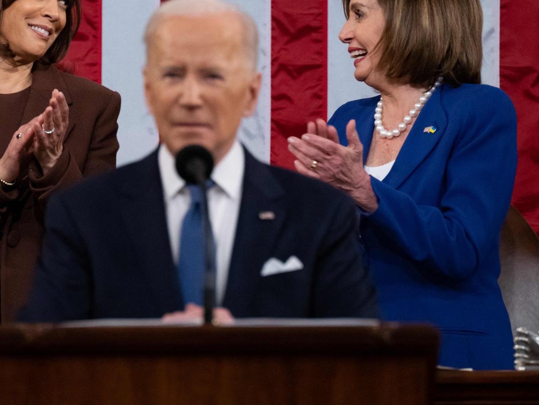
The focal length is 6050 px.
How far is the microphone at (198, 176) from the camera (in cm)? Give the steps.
Edges: (200, 145), (203, 322)
Physical span parallel to the image plane ≈ 20.5 cm
Span in the image = √((203 − 200)² + (322 − 145)²) = 177 px
Depth = focal length × physical span ÷ span in the image = 6050 × 20.5 ÷ 177 = 700.7 cm
